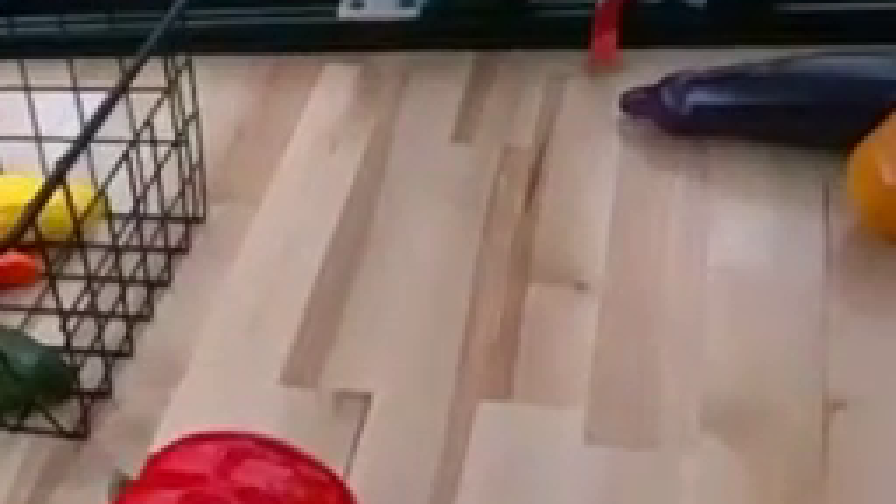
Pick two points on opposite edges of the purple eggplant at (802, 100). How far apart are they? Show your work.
Real size ≈ 4.2 cm
Edges: (801, 58), (805, 145)
Size in the image = √((805 - 801)² + (145 - 58)²) = 87 px
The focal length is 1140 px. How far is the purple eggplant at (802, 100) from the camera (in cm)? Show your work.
Distance from the camera = focal length · real size / size in the image = 1140 · 4.2 / 87 = 55.0 cm
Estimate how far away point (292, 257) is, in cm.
55.3
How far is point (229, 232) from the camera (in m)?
0.57
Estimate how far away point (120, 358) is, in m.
0.52
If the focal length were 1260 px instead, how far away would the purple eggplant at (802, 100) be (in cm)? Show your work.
Distance from the camera = focal length · real size / size in the image = 1260 · 4.2 / 87 = 60.8 cm
